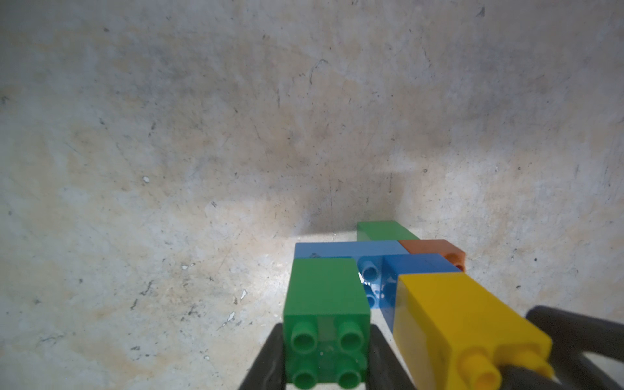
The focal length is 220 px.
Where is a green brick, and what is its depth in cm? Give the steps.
Position in the image: (326, 307)
Edges: (283, 323), (370, 322)
Size in the image = √((370 − 283)² + (323 − 322)²) = 87 px
Real size ≈ 2.7 cm
Distance from the camera = focal length × real size / size in the image = 220 × 2.7 / 87 = 6.8 cm
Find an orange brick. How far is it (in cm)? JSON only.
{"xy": [419, 247], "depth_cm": 11.3}
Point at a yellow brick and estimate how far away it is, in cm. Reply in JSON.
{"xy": [460, 333], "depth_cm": 6.2}
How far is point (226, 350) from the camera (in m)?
0.18
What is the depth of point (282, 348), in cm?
7.6
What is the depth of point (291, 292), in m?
0.08
